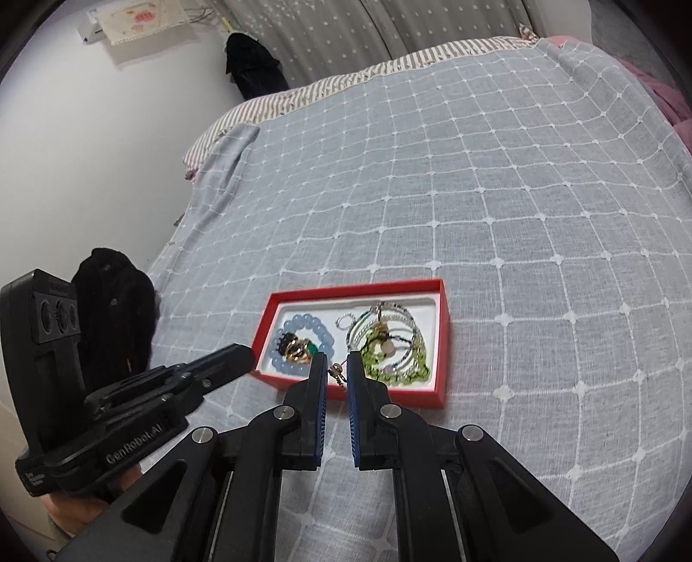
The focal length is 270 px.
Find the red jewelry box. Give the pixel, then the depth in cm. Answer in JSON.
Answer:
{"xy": [437, 346], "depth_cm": 18.6}

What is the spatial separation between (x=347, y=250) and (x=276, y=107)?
0.81 meters

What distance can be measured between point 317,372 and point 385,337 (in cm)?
11.8

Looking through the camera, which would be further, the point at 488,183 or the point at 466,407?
the point at 488,183

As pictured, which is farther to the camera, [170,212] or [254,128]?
[170,212]

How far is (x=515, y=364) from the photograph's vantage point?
0.18 metres

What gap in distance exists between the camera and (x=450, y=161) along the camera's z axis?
397 millimetres

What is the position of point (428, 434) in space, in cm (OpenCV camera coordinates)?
(2.5, 3.9, 6.4)

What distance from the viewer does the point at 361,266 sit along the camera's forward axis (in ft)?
1.08

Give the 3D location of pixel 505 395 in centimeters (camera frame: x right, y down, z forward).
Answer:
(13.3, 8.2, 17.1)

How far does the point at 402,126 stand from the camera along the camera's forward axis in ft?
1.75

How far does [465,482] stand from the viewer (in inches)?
1.89

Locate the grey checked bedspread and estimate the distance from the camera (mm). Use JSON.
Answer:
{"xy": [498, 195], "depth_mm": 302}

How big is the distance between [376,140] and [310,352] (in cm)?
53.9

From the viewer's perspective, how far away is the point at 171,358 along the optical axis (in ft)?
1.32

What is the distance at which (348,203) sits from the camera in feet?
1.42

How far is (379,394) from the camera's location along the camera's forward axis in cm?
9.2

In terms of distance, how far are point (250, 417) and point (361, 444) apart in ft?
0.80

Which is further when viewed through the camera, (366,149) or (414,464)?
(366,149)
